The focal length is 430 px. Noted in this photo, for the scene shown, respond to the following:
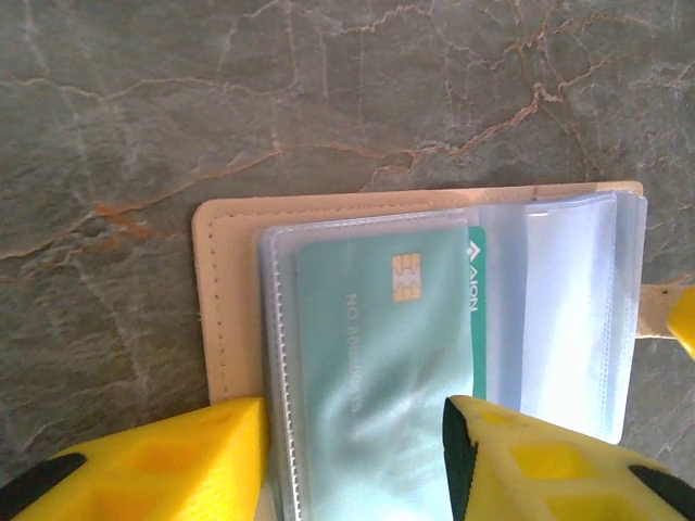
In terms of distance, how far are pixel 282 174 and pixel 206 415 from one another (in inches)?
2.04

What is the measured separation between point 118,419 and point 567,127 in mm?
152

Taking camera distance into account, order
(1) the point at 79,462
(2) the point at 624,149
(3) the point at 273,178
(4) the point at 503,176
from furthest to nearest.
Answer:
1. (2) the point at 624,149
2. (4) the point at 503,176
3. (3) the point at 273,178
4. (1) the point at 79,462

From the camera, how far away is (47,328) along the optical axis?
0.075 m

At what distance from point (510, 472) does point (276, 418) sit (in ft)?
0.164

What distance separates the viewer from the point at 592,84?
0.145 m

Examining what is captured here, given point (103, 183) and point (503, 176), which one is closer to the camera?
point (103, 183)

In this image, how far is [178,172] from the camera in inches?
3.28

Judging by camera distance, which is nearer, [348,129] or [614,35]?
[348,129]

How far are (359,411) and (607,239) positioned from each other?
0.103 metres

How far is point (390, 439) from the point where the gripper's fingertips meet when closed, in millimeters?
15

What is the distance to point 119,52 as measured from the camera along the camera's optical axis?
0.250 feet

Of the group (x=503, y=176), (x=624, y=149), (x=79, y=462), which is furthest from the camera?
(x=624, y=149)

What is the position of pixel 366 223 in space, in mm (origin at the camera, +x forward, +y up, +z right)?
(95, 9, 5)

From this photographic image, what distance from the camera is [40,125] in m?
0.072

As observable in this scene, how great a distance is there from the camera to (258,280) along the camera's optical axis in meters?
0.093

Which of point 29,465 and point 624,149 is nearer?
point 29,465

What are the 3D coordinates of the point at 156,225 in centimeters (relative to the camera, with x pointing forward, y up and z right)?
(8.2, 0.7, -3.6)

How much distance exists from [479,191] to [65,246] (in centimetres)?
10.2

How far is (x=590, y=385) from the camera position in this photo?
0.150m

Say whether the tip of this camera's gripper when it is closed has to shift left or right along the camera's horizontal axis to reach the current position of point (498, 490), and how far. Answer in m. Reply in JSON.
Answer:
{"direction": "right", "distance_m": 0.021}

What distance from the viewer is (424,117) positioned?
0.365 ft

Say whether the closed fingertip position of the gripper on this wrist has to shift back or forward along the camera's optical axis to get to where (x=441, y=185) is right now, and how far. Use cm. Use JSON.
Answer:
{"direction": "forward", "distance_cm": 2.3}

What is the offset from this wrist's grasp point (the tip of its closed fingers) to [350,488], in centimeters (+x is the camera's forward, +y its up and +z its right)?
(0.3, -1.7, 0.1)

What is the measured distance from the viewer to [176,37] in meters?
0.080

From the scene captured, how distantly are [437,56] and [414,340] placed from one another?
0.073 metres

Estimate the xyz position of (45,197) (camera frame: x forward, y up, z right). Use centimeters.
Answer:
(7.3, 1.1, -5.1)
